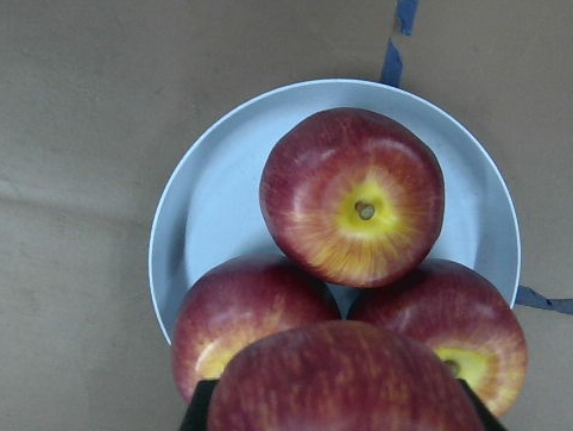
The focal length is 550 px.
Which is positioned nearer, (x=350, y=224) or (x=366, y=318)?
(x=350, y=224)

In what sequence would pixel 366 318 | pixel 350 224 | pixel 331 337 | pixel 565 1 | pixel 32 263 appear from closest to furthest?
pixel 331 337 < pixel 350 224 < pixel 366 318 < pixel 565 1 < pixel 32 263

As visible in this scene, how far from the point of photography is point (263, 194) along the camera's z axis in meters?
0.227

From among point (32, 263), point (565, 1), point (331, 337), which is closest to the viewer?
point (331, 337)

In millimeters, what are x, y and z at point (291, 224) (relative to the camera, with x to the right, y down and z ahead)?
(2, 4, 220)

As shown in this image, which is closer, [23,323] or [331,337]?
[331,337]

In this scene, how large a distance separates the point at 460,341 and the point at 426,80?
0.423 feet

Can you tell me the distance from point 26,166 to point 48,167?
0.036 feet

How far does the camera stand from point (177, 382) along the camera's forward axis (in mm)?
242

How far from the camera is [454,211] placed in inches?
11.19

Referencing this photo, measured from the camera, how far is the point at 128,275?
0.295m

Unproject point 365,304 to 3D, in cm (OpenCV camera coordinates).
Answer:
(3.5, 4.0, 24.7)

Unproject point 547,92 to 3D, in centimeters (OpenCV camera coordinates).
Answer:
(13.2, -6.2, 27.5)

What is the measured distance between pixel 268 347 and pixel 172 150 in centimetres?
17.3

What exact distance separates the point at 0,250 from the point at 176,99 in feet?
0.407

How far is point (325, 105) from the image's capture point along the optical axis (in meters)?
0.264

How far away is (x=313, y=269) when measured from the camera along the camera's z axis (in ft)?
0.751

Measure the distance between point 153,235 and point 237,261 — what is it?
4.4cm

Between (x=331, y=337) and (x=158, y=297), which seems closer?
(x=331, y=337)

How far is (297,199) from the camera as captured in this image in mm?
216

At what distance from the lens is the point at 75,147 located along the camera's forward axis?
283 millimetres

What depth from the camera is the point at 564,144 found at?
0.918 ft

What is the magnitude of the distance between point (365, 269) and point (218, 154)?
100 mm
